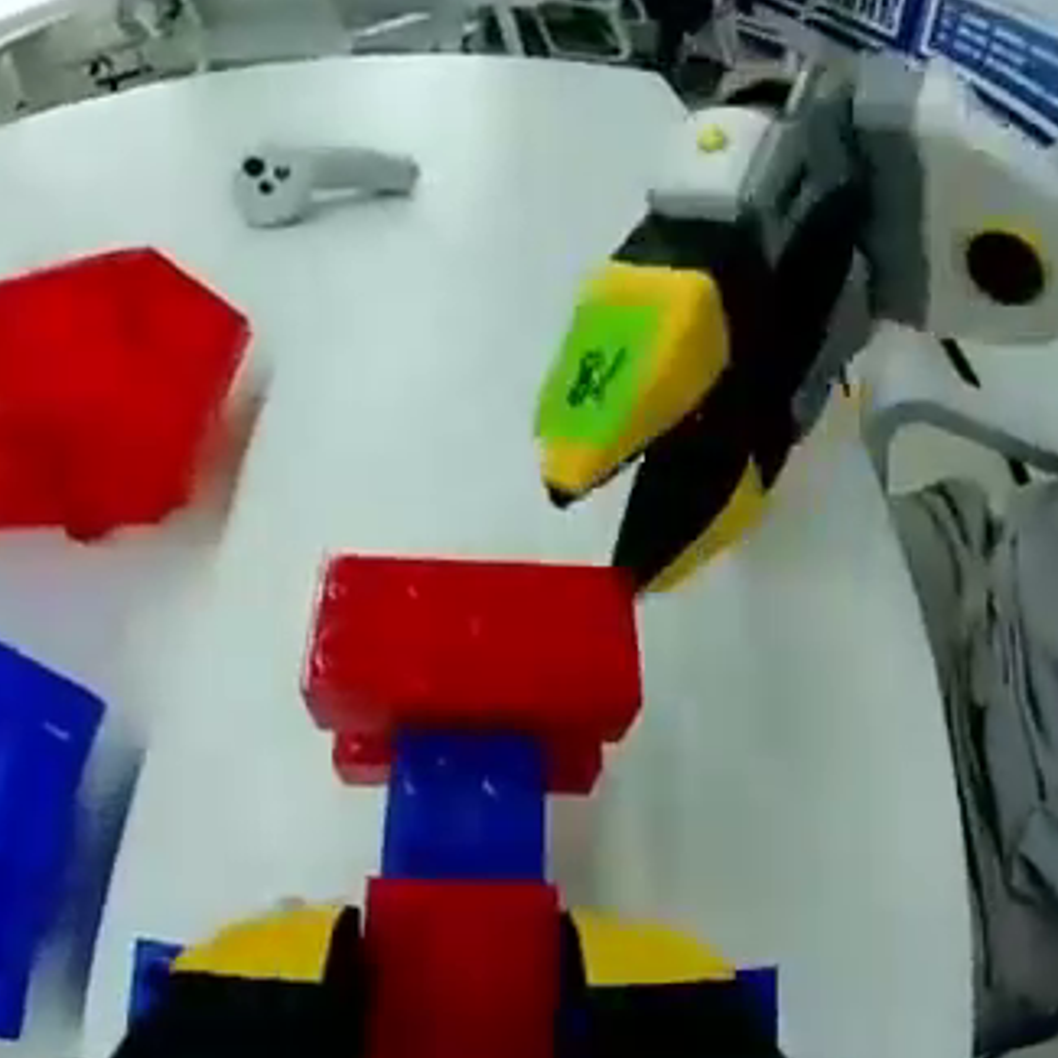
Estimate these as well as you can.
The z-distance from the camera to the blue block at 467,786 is 12.8 centimeters.
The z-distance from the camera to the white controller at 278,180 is 39.1 centimeters.
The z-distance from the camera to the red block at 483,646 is 12.8 centimeters.
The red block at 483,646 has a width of 3.2 centimeters.
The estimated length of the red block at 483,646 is 6.2 centimeters.
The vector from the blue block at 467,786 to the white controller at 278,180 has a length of 42.9 centimeters.
